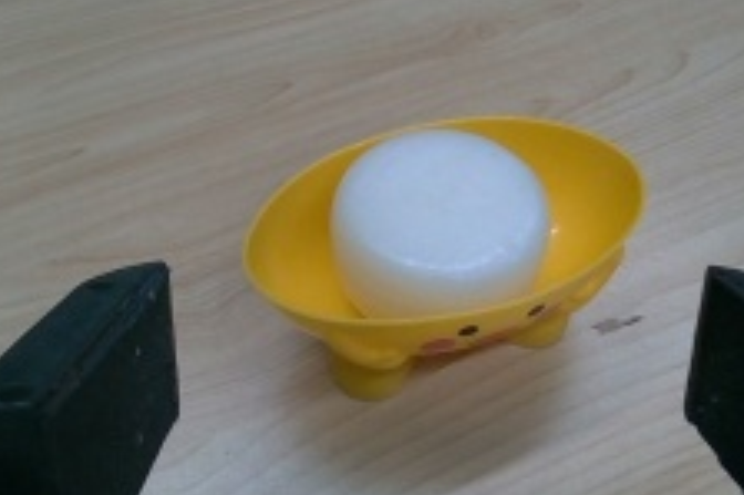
Input: The white round block at 440,220 is fixed in place; which horizontal direction should the dish at 589,210 be shifted to reach it?
Output: Left
Input: Given a 1.1 inches finger opening, is the white round block at 440,220 narrow enough? Write 1 for yes and 0 for no.
Output: 0
